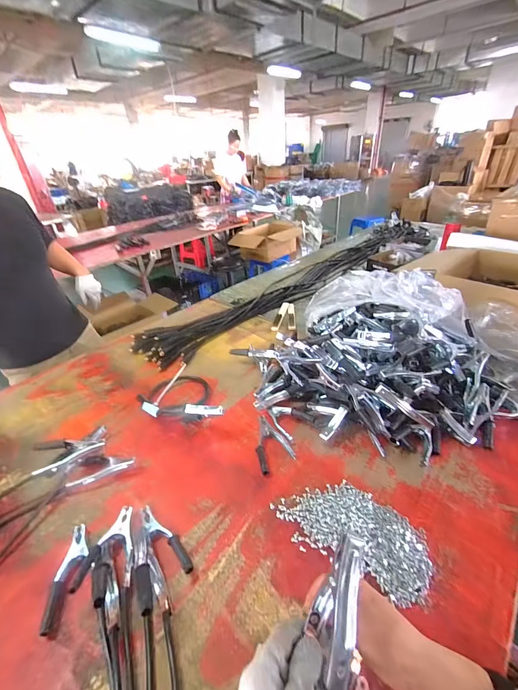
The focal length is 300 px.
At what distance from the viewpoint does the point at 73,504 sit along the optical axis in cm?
60.0

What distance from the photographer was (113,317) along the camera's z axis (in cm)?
228.1

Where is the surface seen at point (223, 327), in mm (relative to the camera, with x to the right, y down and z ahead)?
(-135, -66, 1141)

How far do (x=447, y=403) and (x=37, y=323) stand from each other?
1.36 m

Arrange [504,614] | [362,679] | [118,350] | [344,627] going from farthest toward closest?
[118,350], [504,614], [362,679], [344,627]

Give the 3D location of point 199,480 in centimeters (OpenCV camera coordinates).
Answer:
(-12.5, 28.4, 63.4)

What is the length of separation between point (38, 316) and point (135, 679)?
1143 millimetres

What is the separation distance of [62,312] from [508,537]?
1.46 m

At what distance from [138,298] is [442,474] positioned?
8.207ft

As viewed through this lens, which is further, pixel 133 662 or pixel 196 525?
pixel 196 525

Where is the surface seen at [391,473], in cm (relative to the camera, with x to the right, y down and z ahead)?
(27.3, 26.6, 62.2)

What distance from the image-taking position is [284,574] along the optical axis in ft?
1.57

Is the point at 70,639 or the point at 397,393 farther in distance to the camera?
the point at 397,393

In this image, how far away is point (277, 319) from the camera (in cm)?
115.4

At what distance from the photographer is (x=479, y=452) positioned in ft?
2.18

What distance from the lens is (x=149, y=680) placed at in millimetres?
389

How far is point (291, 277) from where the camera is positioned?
58.87 inches

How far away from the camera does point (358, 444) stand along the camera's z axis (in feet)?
2.25

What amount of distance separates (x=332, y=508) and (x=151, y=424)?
18.22 inches

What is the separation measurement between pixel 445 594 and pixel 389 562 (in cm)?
8.0

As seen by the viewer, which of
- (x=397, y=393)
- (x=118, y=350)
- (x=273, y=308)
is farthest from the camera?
(x=273, y=308)

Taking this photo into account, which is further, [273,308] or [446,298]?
[273,308]

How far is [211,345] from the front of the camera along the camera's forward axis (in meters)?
1.05
